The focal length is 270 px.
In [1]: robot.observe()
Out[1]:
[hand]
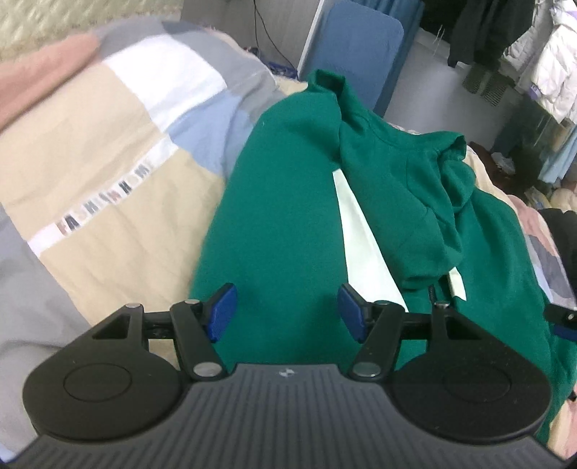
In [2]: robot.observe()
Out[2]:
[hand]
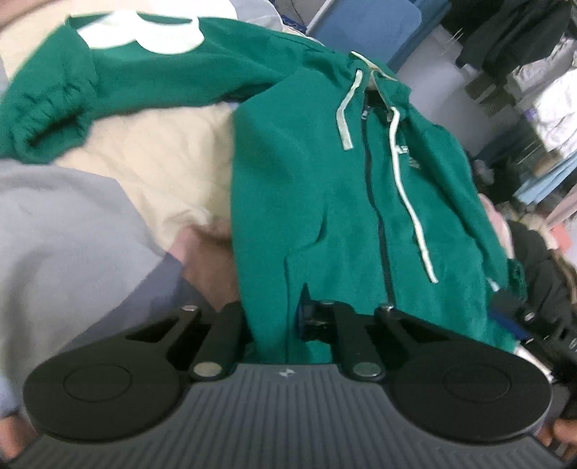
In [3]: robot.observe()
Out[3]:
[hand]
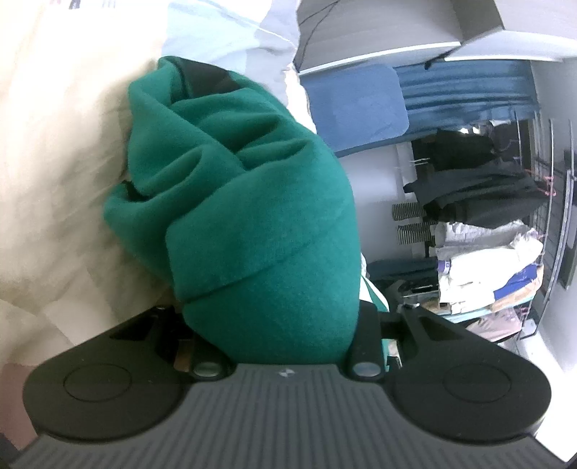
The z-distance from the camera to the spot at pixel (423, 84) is one hundred sixty-eight centimetres.
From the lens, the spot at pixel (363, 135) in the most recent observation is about one hundred twenty-four centimetres away.
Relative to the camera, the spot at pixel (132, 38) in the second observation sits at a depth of twenty-four centimetres.
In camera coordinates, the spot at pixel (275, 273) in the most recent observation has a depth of seven centimetres.
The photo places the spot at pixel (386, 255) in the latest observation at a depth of two hundred fifty centimetres.
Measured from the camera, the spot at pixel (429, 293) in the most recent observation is one hundred sixty-four centimetres away.
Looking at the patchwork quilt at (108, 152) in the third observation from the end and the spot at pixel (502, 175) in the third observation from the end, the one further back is the spot at pixel (502, 175) in the third observation from the end.
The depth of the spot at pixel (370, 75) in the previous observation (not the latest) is fifty-four centimetres.
